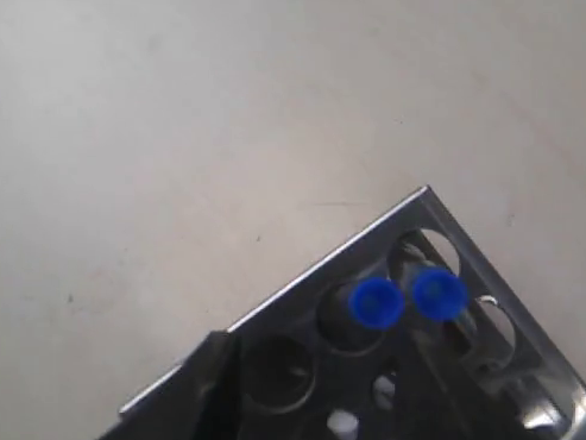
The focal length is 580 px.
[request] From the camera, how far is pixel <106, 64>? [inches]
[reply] 10.6
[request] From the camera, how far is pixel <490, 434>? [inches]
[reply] 3.1
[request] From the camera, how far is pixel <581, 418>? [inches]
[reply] 6.3
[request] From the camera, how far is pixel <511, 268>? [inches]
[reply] 9.8
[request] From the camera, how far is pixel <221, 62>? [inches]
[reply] 10.5
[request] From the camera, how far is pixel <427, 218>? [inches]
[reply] 6.6
